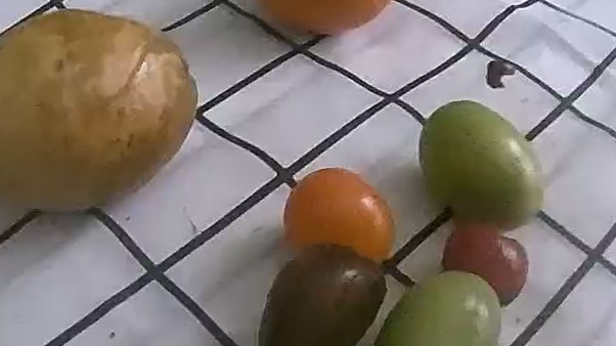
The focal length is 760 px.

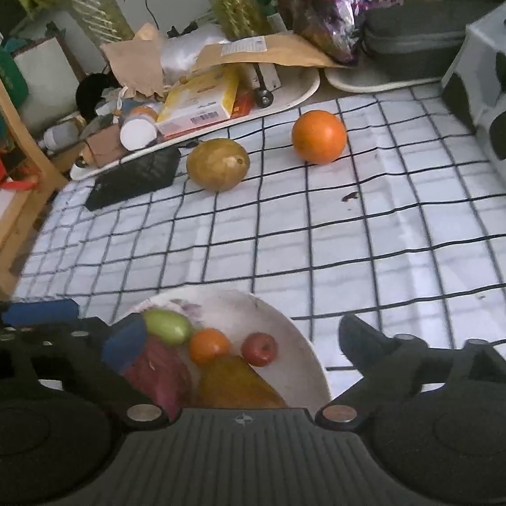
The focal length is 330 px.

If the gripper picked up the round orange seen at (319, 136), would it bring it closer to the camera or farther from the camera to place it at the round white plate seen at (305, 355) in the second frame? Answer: closer
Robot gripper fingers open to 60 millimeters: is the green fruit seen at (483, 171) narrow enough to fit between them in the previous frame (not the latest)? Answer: yes
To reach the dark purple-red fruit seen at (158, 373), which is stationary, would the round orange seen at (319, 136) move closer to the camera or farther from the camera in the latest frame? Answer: closer
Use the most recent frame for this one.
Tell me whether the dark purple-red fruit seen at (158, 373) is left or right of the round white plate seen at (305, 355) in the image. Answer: left
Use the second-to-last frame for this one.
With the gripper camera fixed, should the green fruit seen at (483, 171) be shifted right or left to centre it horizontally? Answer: left
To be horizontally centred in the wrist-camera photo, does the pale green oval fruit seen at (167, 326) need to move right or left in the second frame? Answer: right
